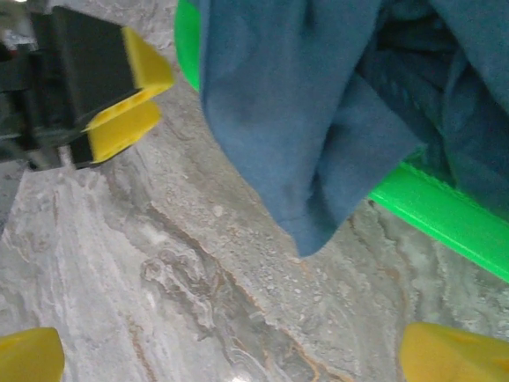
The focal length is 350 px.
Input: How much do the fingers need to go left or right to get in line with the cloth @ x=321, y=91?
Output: right by 4 cm
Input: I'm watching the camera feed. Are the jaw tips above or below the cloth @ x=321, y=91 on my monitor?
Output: below
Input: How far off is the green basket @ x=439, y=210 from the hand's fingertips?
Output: 10 cm
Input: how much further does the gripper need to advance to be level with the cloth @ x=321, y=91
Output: 9 cm
